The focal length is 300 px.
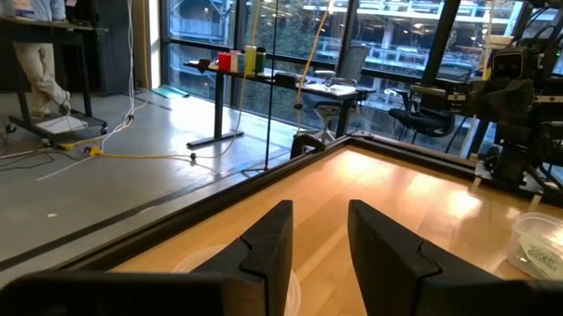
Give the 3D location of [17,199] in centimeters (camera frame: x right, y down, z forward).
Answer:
(-164.5, 26.2, 187.1)

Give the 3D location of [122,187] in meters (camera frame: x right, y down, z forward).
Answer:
(-1.151, 0.217, 2.184)

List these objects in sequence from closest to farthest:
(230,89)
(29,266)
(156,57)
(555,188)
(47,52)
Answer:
(555,188), (29,266), (47,52), (230,89), (156,57)

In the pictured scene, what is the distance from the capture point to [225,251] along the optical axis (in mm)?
68

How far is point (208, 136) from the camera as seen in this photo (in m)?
3.345

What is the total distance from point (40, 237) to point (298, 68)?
10.005ft

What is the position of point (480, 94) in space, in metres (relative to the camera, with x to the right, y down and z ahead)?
(0.348, -0.111, 0.520)

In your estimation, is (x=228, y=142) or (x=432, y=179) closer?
(x=432, y=179)

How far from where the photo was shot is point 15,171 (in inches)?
86.29

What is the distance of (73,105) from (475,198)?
13.357ft

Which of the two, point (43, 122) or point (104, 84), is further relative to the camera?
point (104, 84)

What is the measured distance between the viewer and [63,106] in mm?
2954

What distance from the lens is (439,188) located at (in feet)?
2.051

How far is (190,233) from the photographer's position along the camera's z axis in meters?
0.383

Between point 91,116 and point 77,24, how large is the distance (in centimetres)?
94.1

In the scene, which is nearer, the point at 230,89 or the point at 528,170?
the point at 528,170

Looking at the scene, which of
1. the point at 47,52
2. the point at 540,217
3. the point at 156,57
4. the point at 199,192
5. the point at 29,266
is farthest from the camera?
the point at 156,57

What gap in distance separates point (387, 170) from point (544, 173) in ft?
1.089

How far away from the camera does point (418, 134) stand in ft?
9.848

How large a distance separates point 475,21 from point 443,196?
3.062 m

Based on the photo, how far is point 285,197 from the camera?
510mm

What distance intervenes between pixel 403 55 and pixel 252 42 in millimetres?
1789

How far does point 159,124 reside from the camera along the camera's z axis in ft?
11.682
